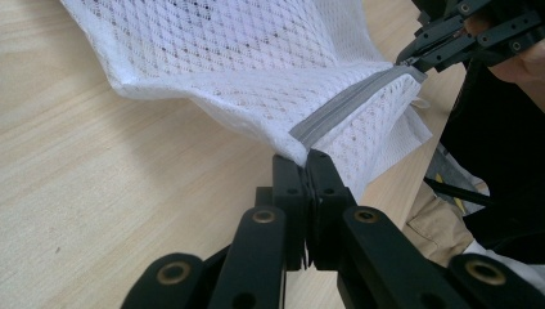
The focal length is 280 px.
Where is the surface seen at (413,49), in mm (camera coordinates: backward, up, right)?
(-171, 64, 88)

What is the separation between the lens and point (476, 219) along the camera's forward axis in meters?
0.55

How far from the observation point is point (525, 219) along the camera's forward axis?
18.25 inches

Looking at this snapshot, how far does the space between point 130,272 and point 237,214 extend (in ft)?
0.21

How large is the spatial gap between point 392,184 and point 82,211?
0.786ft

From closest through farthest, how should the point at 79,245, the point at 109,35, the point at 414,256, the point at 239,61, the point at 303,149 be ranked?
the point at 414,256 → the point at 303,149 → the point at 79,245 → the point at 109,35 → the point at 239,61

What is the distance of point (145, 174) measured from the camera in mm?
154

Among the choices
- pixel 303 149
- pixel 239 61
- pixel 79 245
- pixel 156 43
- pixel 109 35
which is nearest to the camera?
pixel 303 149

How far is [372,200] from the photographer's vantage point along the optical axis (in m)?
0.24

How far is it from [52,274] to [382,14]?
45.2 centimetres

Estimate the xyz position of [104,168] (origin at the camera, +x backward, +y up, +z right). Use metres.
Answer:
(-0.145, -0.007, -0.087)

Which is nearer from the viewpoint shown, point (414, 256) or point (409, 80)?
point (414, 256)

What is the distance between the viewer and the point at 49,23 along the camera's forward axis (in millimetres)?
159

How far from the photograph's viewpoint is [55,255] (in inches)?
4.80

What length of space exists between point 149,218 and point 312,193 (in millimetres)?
102

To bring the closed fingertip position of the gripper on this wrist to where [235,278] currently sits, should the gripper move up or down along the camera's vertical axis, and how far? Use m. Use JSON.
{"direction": "down", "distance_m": 0.017}

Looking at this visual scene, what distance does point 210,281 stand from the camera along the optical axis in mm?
61

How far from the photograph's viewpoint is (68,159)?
0.454ft

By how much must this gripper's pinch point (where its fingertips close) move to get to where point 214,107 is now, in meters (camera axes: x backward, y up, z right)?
(-0.003, 0.026, -0.034)

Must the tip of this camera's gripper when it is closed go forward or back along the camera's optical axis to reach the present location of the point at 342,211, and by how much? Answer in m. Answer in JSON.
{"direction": "back", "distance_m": 0.036}

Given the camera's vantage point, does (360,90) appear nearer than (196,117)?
Yes

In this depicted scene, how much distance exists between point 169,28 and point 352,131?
0.439 feet

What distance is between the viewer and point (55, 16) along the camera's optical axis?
16.2 cm

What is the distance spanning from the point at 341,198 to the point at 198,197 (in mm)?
108

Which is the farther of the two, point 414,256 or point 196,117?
point 196,117

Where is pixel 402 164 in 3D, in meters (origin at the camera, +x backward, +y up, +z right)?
(-0.279, -0.010, 0.133)

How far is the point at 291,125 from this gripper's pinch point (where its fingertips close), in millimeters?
25
